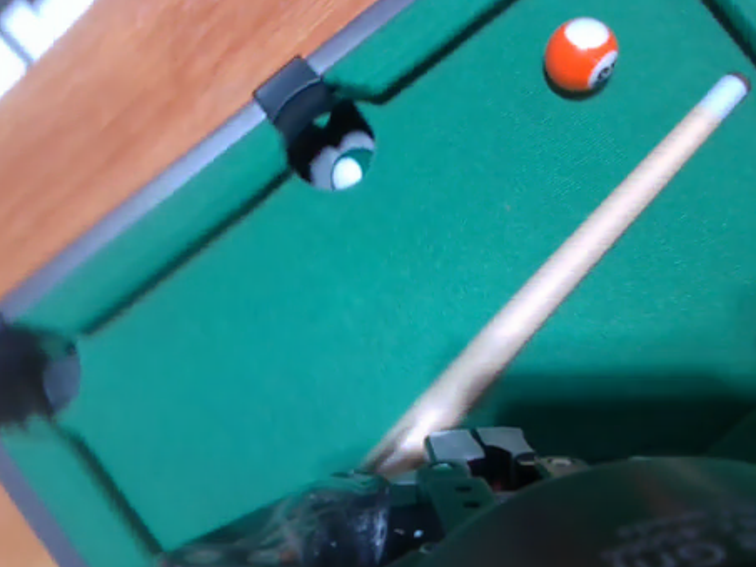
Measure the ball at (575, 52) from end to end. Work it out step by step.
True span ≈ 2.7 cm
Endpoints: (549, 39), (612, 70)
Span in pixels = √((612 - 549)² + (70 - 39)²) = 70 px
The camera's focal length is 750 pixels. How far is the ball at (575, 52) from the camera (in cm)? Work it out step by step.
Depth = focal length · true span / span in pixels = 750 · 2.7 / 70 = 28.9 cm
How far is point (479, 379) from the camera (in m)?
0.279
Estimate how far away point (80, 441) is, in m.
0.291
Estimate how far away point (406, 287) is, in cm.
29.3
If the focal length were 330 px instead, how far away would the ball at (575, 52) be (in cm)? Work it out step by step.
Depth = focal length · true span / span in pixels = 330 · 2.7 / 70 = 12.7 cm
